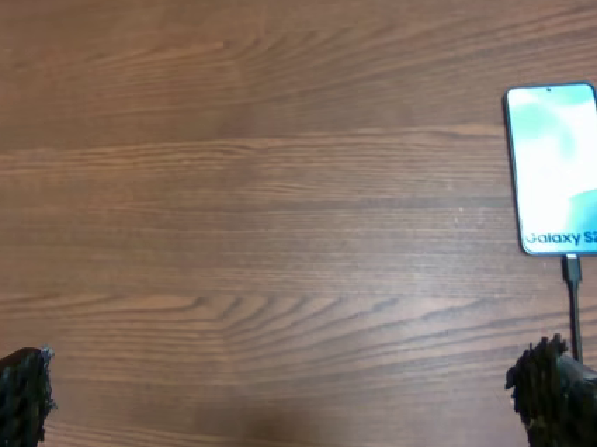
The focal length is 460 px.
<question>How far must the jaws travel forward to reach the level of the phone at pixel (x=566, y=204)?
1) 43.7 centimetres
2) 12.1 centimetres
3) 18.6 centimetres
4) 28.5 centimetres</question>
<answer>4</answer>
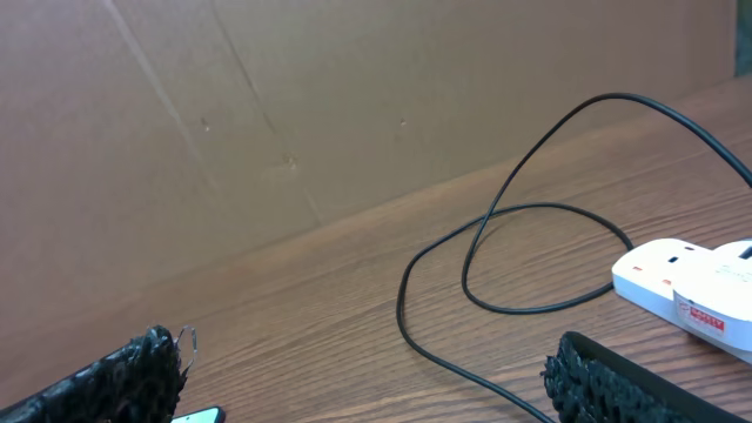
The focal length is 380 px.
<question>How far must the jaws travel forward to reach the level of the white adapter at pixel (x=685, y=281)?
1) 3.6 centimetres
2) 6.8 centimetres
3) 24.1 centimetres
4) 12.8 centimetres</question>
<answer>4</answer>
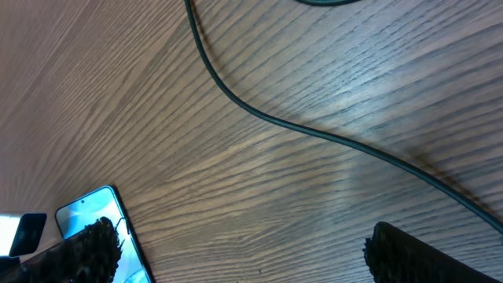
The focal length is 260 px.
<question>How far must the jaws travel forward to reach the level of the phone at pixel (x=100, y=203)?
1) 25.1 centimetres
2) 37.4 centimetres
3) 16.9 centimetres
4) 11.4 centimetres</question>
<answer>3</answer>
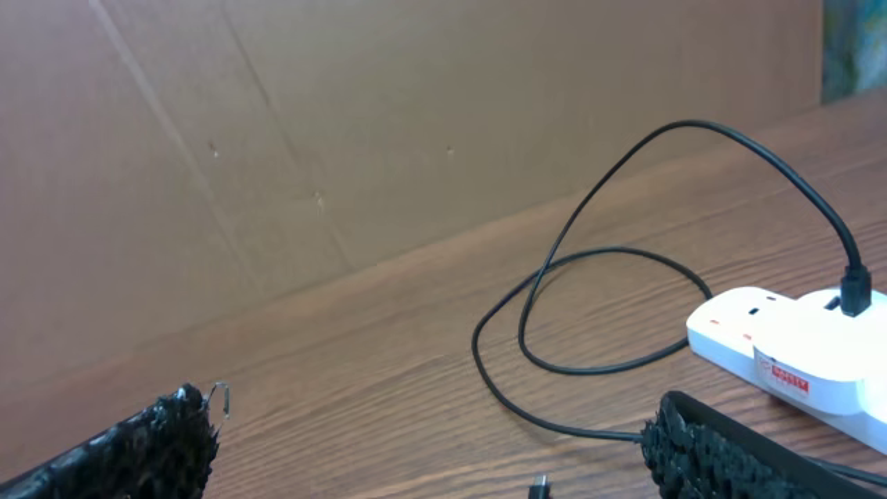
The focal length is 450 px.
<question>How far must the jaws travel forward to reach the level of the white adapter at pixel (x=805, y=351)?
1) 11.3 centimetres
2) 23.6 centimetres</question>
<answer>1</answer>
